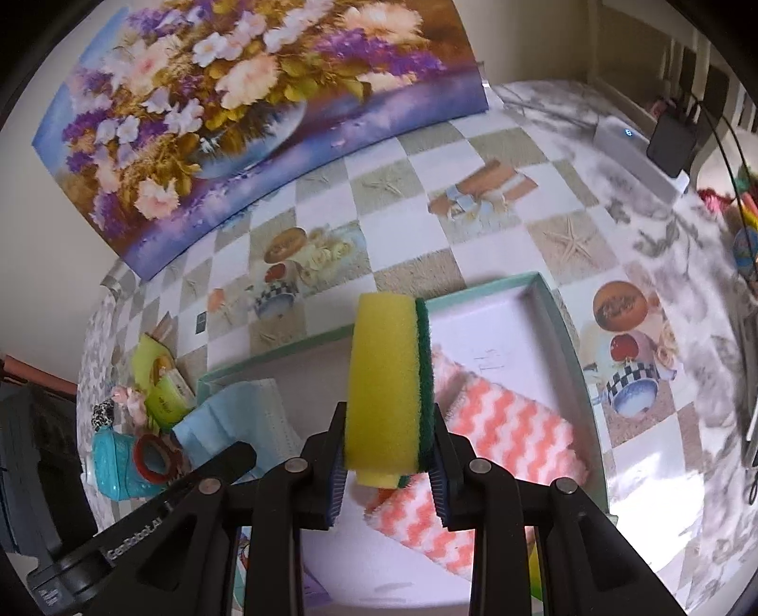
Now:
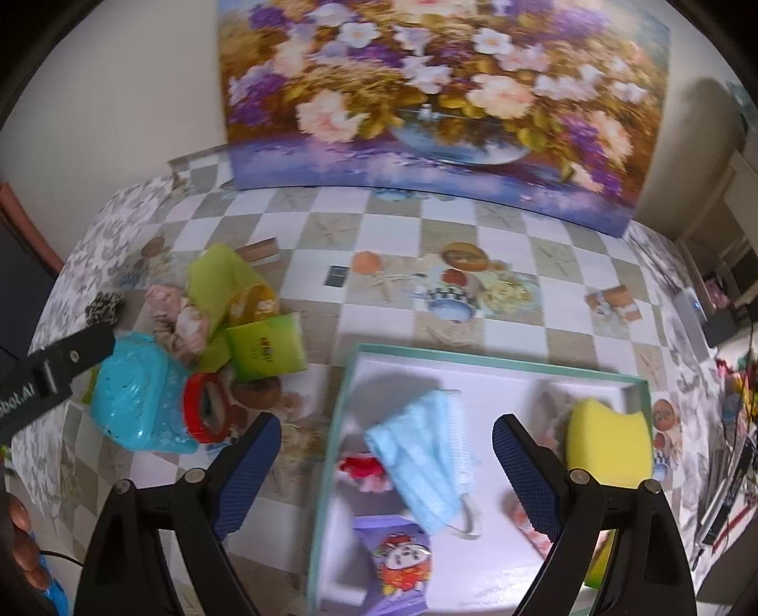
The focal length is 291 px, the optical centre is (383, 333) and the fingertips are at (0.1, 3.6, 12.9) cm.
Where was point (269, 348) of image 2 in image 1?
[164, 403]
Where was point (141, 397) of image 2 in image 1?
[107, 466]
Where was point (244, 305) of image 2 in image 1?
[153, 377]
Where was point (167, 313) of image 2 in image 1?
[123, 403]
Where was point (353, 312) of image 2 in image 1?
[213, 347]
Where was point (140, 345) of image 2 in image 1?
[101, 434]
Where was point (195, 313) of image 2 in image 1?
[136, 395]
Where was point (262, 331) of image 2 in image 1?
[157, 393]
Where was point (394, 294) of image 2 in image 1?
[234, 317]
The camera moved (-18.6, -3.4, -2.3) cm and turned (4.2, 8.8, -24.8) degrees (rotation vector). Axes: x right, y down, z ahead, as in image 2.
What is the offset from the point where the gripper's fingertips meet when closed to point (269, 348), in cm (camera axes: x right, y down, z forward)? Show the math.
Same point in image 1: (164, 403)
Lens distortion: too large to triangulate
Depth by eye ~ 21.7 cm
Right of the camera ~ -9.0 cm
Down from the camera ~ 1.2 cm
Offset = (right, down, depth) - fingertips = (-9.0, 1.2, 21.7) - (0.1, 3.6, 12.9) = (-9.1, -2.4, 8.8) cm
Would the fingertips close on that exact spot? no
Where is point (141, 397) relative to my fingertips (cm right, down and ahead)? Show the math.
Same point in image 1: (107, 466)
Lens distortion: too large to triangulate
Depth by eye ~ 14.2 cm
Right of the camera ~ -16.3 cm
Down from the camera ~ 4.3 cm
Offset = (right, down, depth) - fingertips = (-16.3, 4.3, 14.2) - (0.1, 3.6, 12.9) = (-16.4, 0.7, 1.3) cm
Would the fingertips close on that exact spot? no
